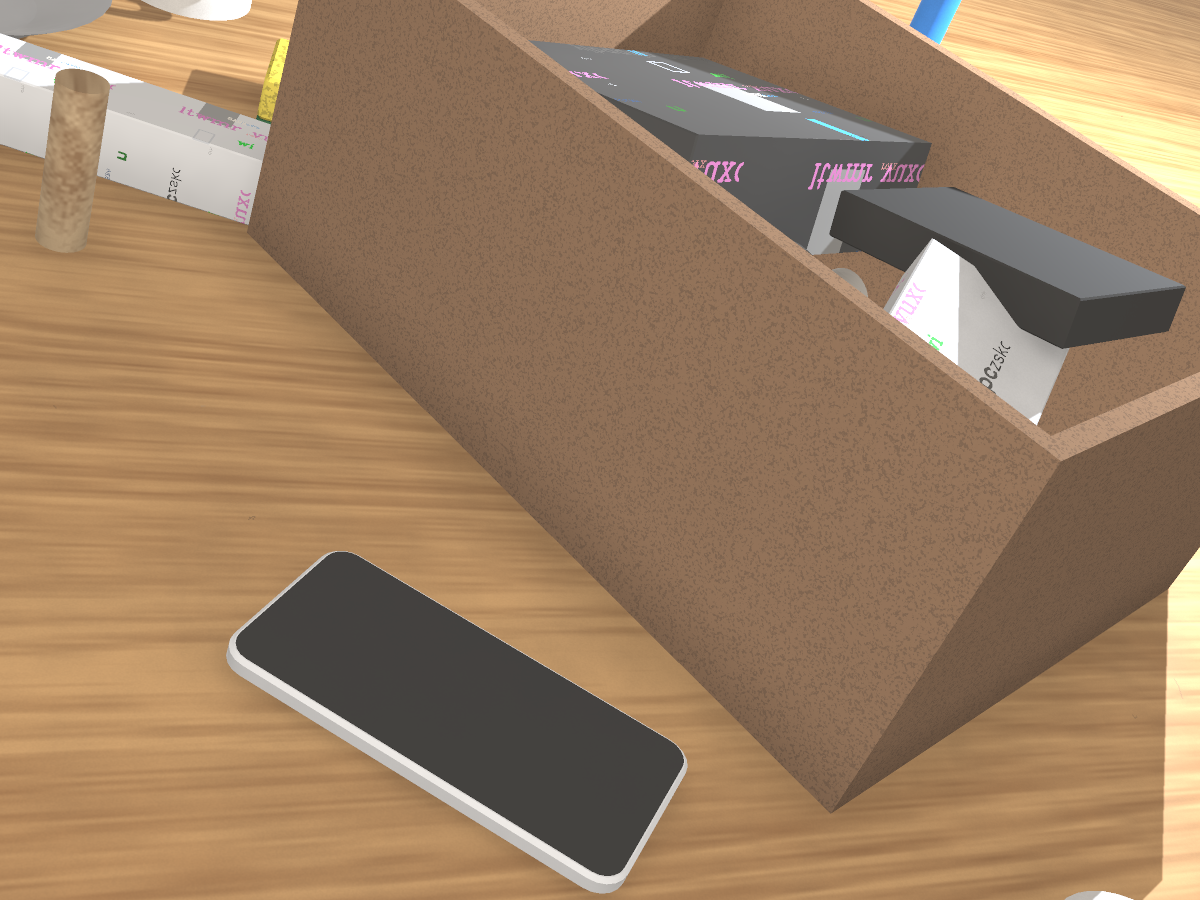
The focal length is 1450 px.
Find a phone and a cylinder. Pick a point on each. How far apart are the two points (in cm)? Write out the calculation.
Phone: at (463, 717), depth ≈ 49.9 cm
Cylinder: at (71, 159), depth ≈ 62.5 cm
Gap in the image plane ≈ 28.3 cm
Depth gap = 62.5 - 49.9 = 12.6 cm
Straight-line distance = √(gap in the image plane² + depth gap²) = √(28.3² + 12.6²) = 31.0 cm
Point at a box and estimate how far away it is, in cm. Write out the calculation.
Position in the image: (1014, 263)
Edges: (840, 196), (1160, 332)
Apparent size = √((1160 - 840)² + (332 - 196)²) = 348 px
Physical size ≈ 15.4 cm
Depth = focal length · physical size / apparent size = 1450 · 15.4 / 348 = 64.2 cm
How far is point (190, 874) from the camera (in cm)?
42.6
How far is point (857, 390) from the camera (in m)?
0.486
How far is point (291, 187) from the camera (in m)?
0.684
